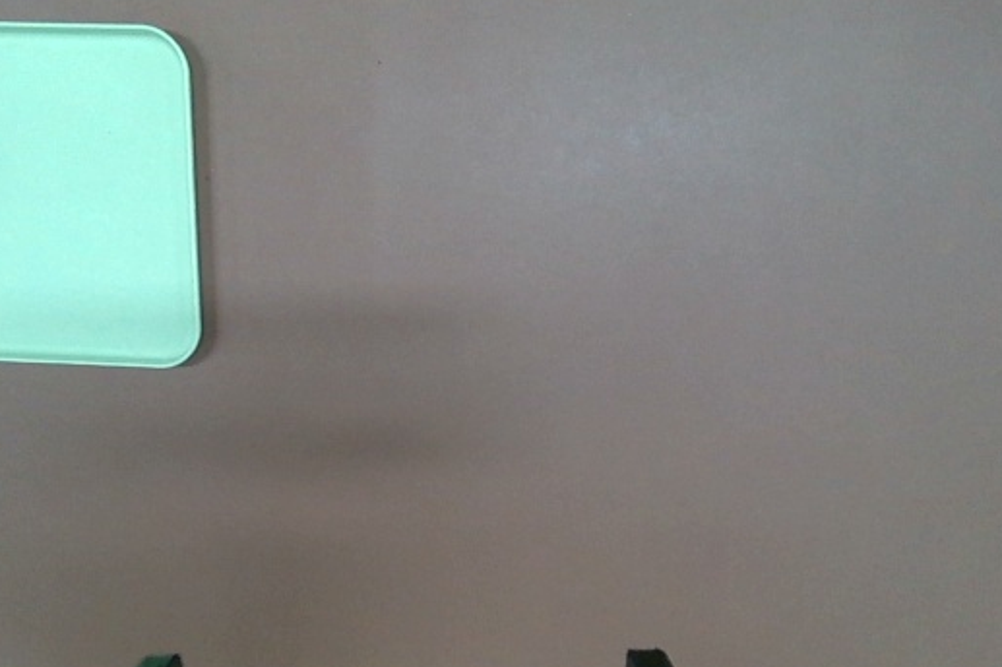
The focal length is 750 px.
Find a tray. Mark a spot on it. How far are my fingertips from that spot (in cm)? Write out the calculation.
Where the fingertips would meet: pixel (406, 662), depth ≈ 16.4 cm
Tray: pixel (14, 210), depth ≈ 60.7 cm
Forward = object depth − fingertip depth = 60.7 − 16.4 = 44.3 cm
Right of the fingertips ≈ -35.0 cm
Down from the fingertips ≈ -20.6 cm
Distance = √(forward² + right² + down²) = √(44.3² + (-35.0)² + (-20.6)²) = 60.1 cm
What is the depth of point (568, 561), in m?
0.655
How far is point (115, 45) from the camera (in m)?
0.574
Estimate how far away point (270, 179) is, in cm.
59.5
